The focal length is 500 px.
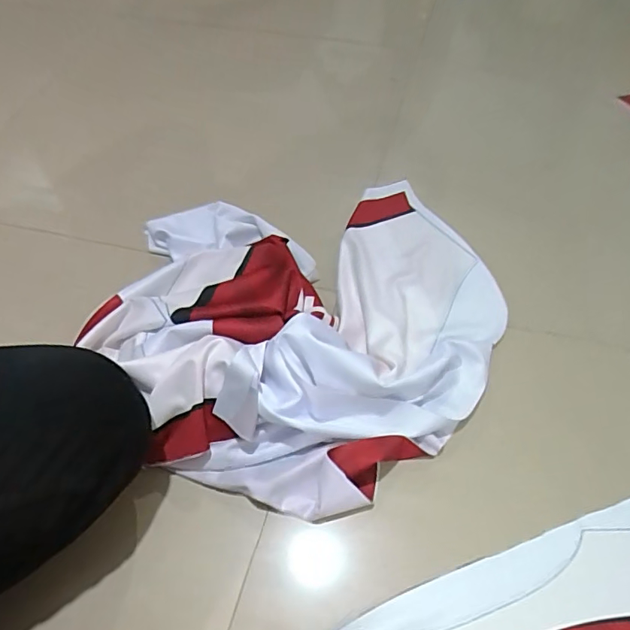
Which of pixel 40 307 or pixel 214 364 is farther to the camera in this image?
pixel 40 307

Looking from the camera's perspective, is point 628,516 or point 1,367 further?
point 628,516

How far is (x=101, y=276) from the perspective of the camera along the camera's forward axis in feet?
2.18

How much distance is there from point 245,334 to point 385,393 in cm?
15.2

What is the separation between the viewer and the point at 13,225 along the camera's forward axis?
65.8 centimetres

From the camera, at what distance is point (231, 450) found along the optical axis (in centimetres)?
46.4

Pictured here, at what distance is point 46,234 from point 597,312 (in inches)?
61.13

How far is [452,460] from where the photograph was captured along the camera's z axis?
1.552ft

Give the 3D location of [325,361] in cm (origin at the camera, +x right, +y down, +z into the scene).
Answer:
(0.9, 4.1, 45.1)

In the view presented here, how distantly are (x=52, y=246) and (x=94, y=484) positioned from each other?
0.41 m

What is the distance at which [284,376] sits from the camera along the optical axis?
0.47 metres

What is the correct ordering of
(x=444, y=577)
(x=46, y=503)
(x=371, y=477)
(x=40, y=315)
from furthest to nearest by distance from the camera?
(x=40, y=315) > (x=371, y=477) > (x=444, y=577) > (x=46, y=503)

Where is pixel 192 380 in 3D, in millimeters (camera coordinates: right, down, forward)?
(-112, 60, 462)

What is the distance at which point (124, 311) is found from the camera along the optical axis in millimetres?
550

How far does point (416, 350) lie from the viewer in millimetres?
553

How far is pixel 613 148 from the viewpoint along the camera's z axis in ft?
4.39

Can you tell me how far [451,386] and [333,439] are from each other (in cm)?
13.8

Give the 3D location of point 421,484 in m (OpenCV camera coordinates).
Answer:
(0.102, 0.163, 0.483)

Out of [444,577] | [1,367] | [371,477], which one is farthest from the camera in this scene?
[371,477]

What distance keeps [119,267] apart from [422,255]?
39.2 centimetres

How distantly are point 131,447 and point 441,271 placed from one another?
1.305 ft

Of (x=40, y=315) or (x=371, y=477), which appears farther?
(x=40, y=315)

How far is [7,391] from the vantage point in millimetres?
361
